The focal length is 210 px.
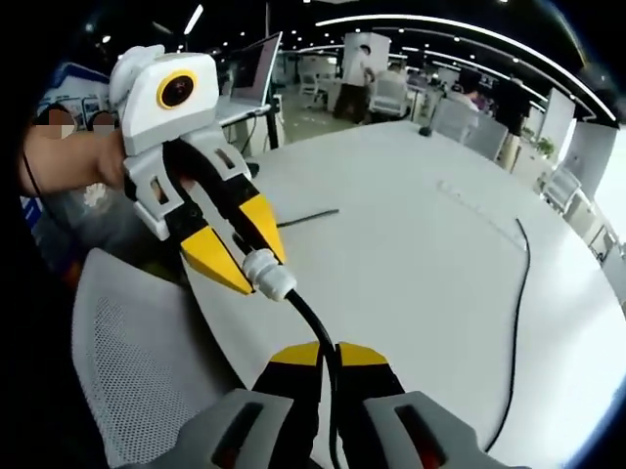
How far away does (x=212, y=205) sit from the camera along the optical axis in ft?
1.338

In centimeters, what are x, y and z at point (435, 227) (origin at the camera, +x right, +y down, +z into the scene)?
(22.7, -3.0, 36.6)

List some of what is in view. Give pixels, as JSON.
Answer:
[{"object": "thin black cable", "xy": [312, 317]}]

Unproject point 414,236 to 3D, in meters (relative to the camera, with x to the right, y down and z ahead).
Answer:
(0.168, -0.010, 0.347)

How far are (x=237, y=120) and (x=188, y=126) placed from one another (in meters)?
0.432

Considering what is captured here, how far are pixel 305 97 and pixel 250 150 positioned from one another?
281.3cm

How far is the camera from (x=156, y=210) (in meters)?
0.099

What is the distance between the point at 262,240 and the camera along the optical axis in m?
0.127

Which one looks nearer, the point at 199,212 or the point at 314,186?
the point at 199,212

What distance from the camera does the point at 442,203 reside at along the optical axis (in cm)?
41.9

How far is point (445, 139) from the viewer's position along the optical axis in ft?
2.617

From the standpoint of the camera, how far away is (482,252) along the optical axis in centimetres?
32.1

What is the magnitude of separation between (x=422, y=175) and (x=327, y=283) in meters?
0.426

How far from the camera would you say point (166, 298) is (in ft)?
0.805

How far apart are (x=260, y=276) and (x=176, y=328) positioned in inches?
8.94

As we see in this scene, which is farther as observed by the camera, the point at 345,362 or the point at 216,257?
the point at 216,257

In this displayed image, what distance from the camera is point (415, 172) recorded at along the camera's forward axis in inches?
20.23

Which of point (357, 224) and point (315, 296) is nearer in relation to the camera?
point (315, 296)
